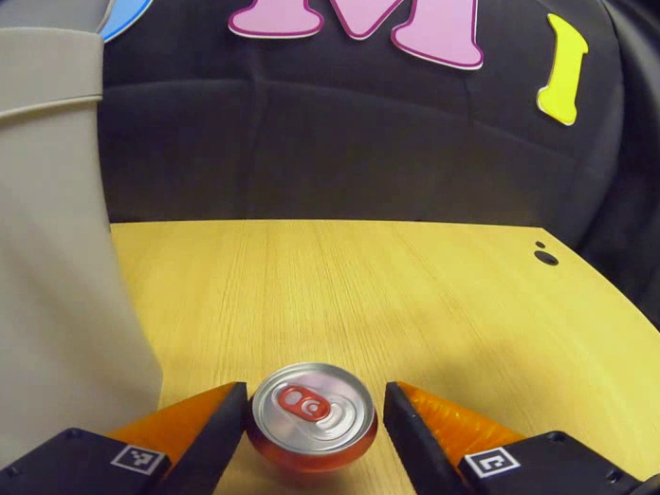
At which pixel can you see the wooden desktop, and how far away, in cm?
(x=430, y=314), 35.4 centimeters
Point to the pop can, then give the depth in cm.
(x=312, y=417), 11.9 centimeters
